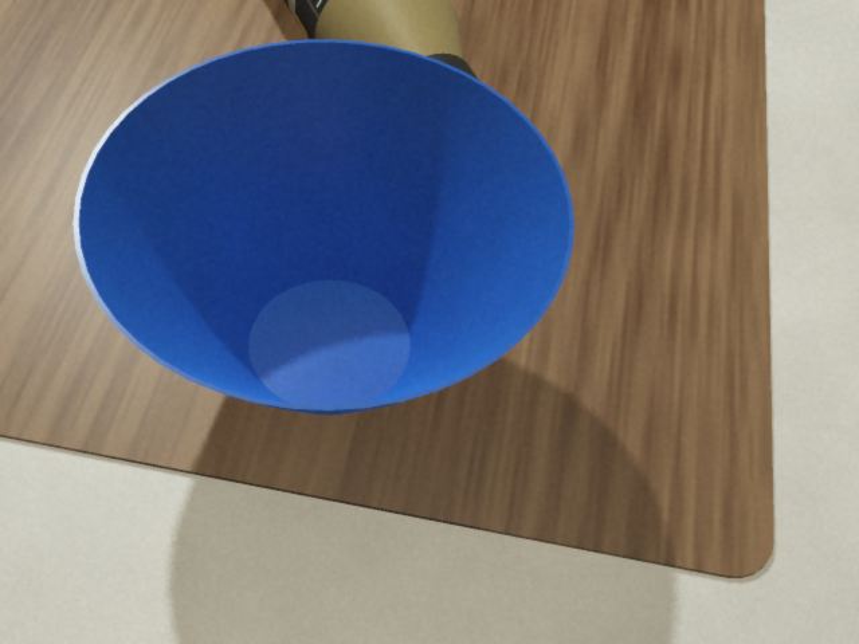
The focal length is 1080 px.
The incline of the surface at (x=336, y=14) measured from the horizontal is 53 degrees.
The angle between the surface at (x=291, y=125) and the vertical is 31 degrees.
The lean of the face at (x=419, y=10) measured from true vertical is 67 degrees.
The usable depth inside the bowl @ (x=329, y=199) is 5.4 centimetres.
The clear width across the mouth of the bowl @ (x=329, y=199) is 10.7 centimetres.
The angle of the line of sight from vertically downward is 37 degrees.
